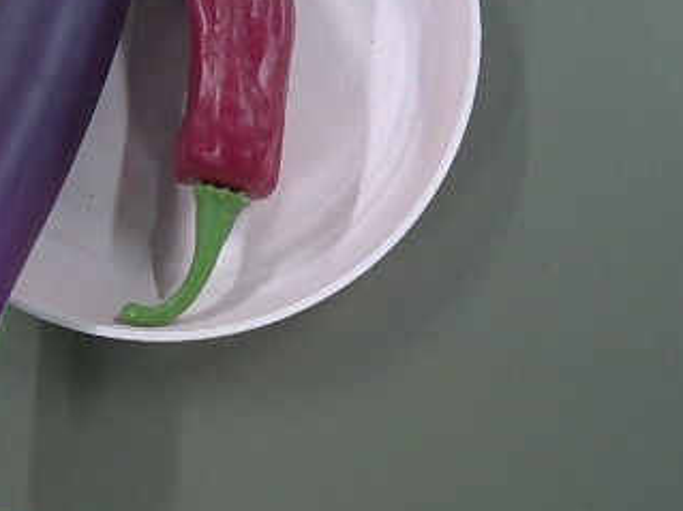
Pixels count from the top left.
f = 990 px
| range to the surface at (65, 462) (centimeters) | 32.6 |
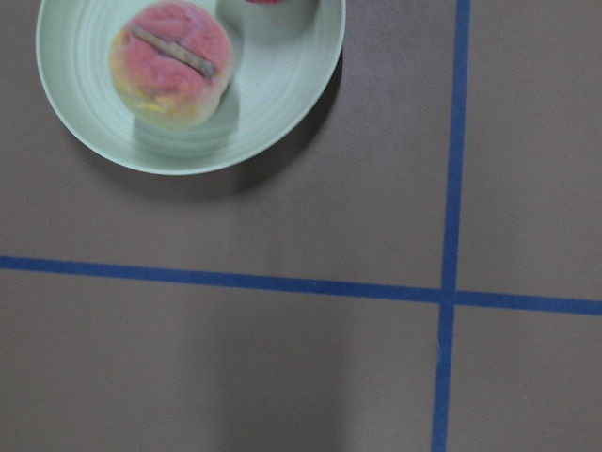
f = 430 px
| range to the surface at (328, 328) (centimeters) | 30.9 |
